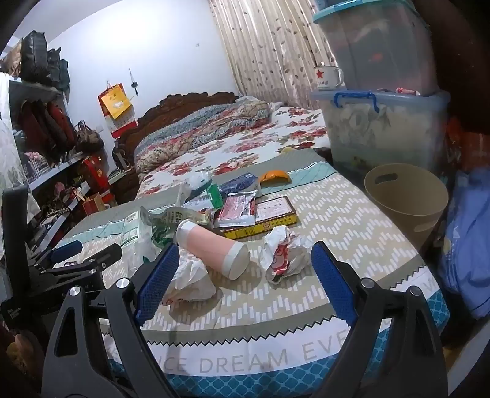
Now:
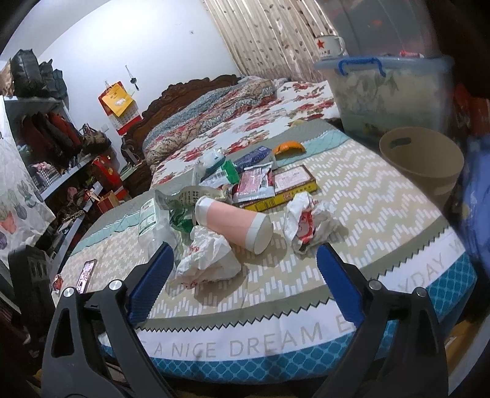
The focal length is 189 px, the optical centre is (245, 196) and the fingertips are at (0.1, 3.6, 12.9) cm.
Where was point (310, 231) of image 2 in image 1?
[284, 264]
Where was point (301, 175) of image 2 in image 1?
[282, 207]
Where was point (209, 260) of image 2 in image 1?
[186, 282]
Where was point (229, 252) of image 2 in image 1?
[205, 275]
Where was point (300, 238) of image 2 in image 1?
[275, 269]
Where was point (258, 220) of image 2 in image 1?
[235, 249]
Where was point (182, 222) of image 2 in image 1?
[163, 240]
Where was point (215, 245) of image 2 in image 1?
[193, 267]
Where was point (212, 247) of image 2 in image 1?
[190, 269]
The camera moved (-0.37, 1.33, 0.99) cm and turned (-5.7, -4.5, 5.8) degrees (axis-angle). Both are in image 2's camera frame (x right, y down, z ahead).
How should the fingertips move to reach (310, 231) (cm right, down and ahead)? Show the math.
Same point in image 1: (284, 264)
Lens distortion: small
With the camera's turn undone = (284, 264) rotated by (5.7, 4.5, -5.8) degrees = (304, 240)
Shift in y = 240 - 231 = 9 px, too small to triangulate
Depth ≈ 20.1 cm
Right of the camera ≈ 7.3 cm
Down from the camera ≈ 3.9 cm
From the fingertips = (right, down, depth) - fingertips = (7.3, 3.9, 20.1) - (0.1, 3.6, 12.9) = (7.2, 0.3, 7.2) cm
Is that point where the fingertips would close? no
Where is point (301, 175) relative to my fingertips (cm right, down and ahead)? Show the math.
Same point in image 1: (282, 207)
Lens distortion: small
With the camera's turn undone = (282, 207) rotated by (5.7, 4.5, -5.8) degrees = (298, 184)
Shift in y = 184 - 175 = 9 px, too small to triangulate
Depth ≈ 29.9 cm
Right of the camera ≈ 9.2 cm
Down from the camera ≈ -3.4 cm
From the fingertips = (right, down, depth) - fingertips = (9.2, -3.4, 29.9) - (0.1, 3.6, 12.9) = (9.1, -7.0, 17.0) cm
Is that point where the fingertips would close? no
